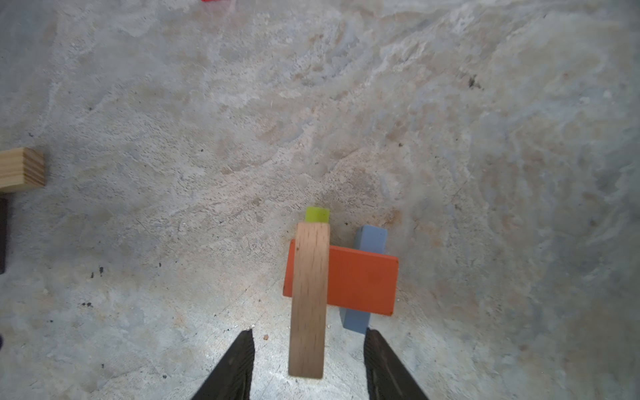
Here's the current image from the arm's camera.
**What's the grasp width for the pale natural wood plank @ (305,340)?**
0.014 m.

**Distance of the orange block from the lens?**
0.121 m.

